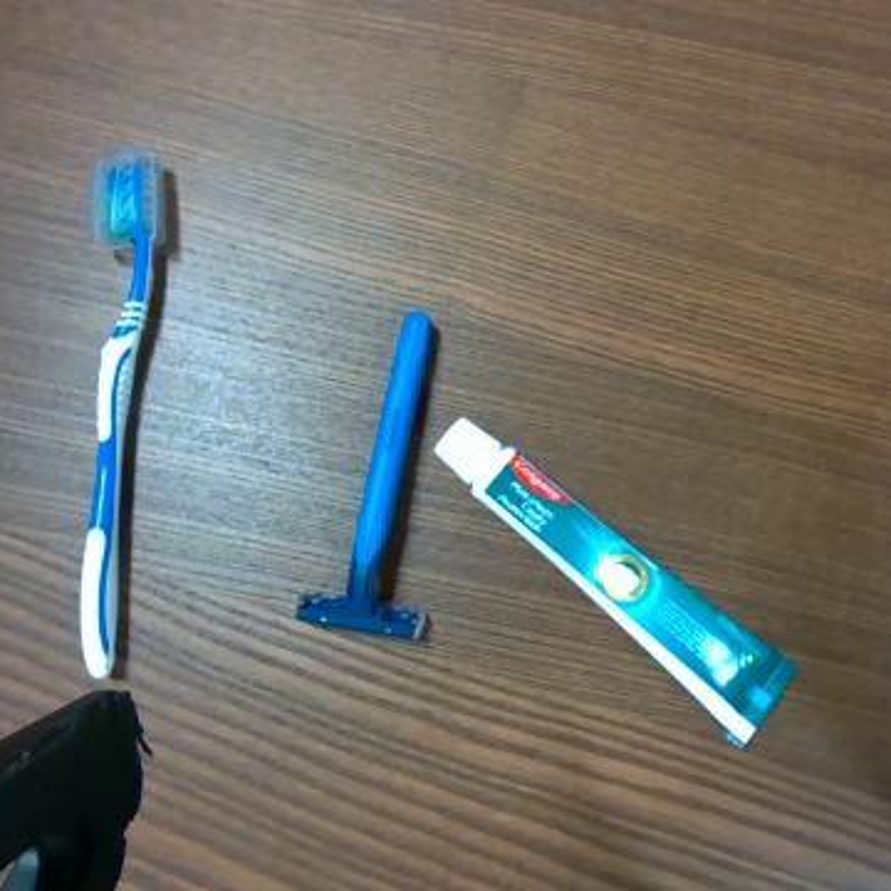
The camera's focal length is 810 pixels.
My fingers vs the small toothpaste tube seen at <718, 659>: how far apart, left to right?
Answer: To line the gripper up with the small toothpaste tube seen at <718, 659>, it needs to move 6.3 centimeters right.
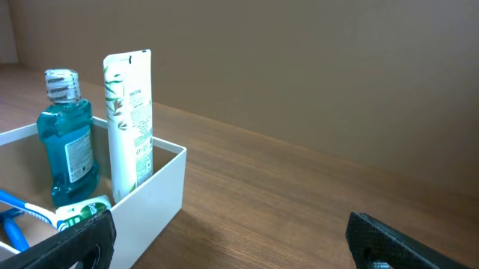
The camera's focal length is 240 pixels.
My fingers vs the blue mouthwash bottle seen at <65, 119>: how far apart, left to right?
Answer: To line the gripper up with the blue mouthwash bottle seen at <65, 119>, it needs to move 19.2 centimeters left.
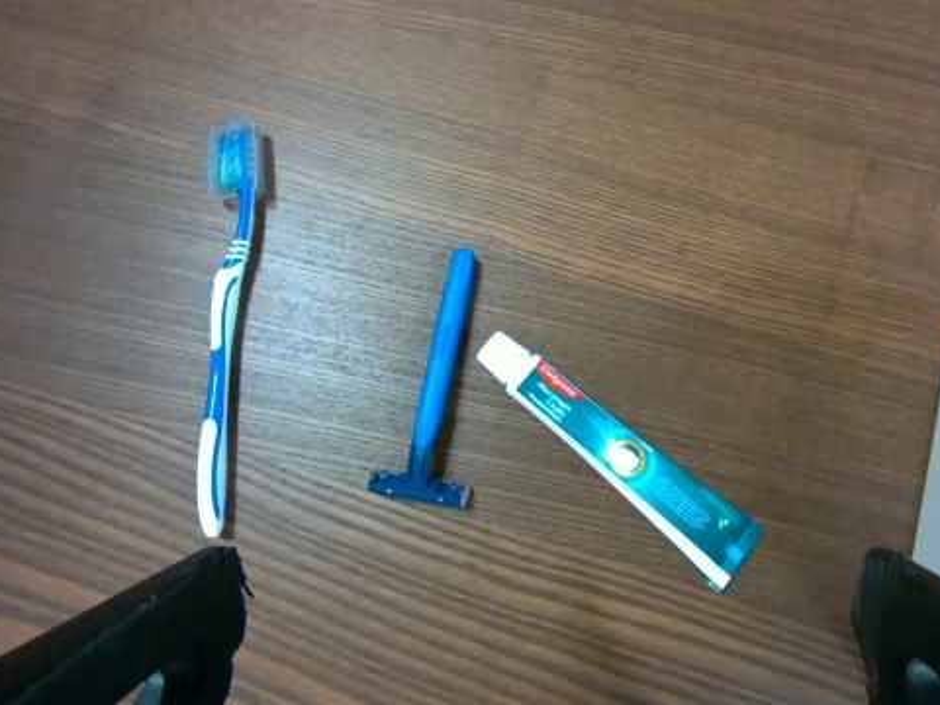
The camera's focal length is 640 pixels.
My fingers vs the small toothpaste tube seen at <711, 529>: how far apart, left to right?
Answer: To line the gripper up with the small toothpaste tube seen at <711, 529>, it needs to move 6.8 centimeters right.
